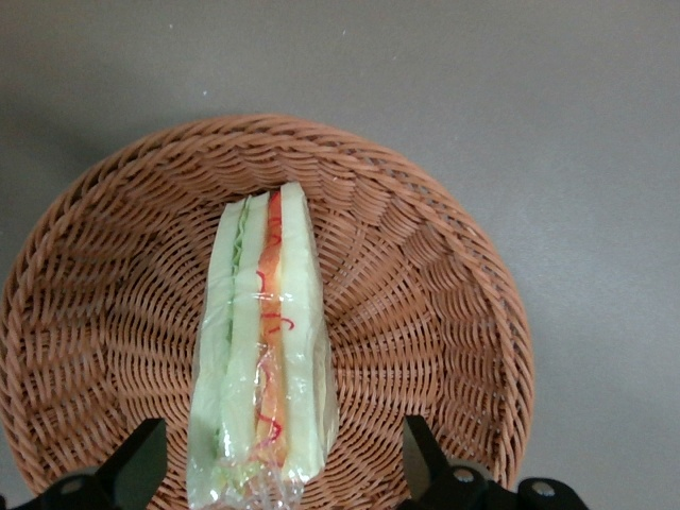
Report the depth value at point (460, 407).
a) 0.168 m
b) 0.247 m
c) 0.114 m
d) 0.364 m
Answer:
b
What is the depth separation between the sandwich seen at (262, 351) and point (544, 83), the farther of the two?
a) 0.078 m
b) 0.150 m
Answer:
a
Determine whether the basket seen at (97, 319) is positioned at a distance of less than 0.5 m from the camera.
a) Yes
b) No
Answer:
a
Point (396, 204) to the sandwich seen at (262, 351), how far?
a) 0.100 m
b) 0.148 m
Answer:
a
